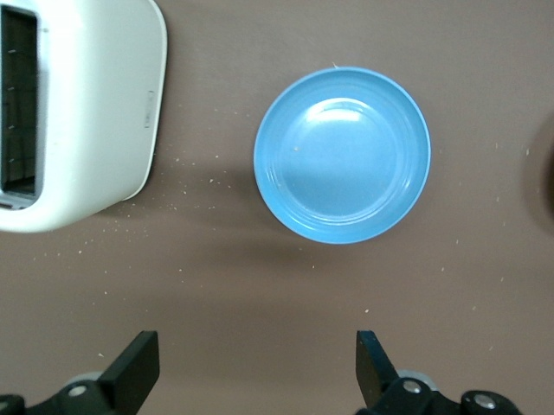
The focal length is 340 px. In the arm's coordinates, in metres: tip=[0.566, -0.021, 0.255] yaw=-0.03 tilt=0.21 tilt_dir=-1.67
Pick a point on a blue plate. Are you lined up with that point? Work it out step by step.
Blue plate: at (343, 147)
Going straight down, the gripper lands at: (273, 205)
Error right in the image ≈ 0.082 m
Error up in the image ≈ 0.063 m
Image right, in the arm's axes = (cos(yaw), sin(yaw)) = (cos(-0.03), sin(-0.03)) = (1.000, -0.030)
Image up, in the arm's axes = (-sin(yaw), cos(yaw)) = (0.030, 1.000)
Move = error right × image right + error up × image up = 0.082 × (1.000, -0.030) + 0.063 × (0.030, 1.000) = (0.084, 0.061) m
Goal = tip + move = (0.566, -0.021) + (0.084, 0.061) = (0.650, 0.040) m
Length of the move = √(0.084² + 0.061²) = 0.104 m
Lined up (within 0.02 m)? 0.104 ≥ 0.02, so no
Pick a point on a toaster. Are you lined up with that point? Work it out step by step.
Toaster: at (83, 60)
Going straight down, the gripper lands at: (273, 205)
Error right in the image ≈ -0.123 m
Error up in the image ≈ 0.143 m
Image right, in the arm's axes = (cos(yaw), sin(yaw)) = (cos(-0.03), sin(-0.03)) = (1.000, -0.030)
Image up, in the arm's axes = (-sin(yaw), cos(yaw)) = (0.030, 1.000)
Move = error right × image right + error up × image up = -0.123 × (1.000, -0.030) + 0.143 × (0.030, 1.000) = (-0.119, 0.147) m
Goal = tip + move = (0.566, -0.021) + (-0.119, 0.147) = (0.447, 0.126) m
Length of the move = √((-0.119)² + 0.147²) = 0.189 m
Lined up (within 0.02 m)? 0.189 ≥ 0.02, so no
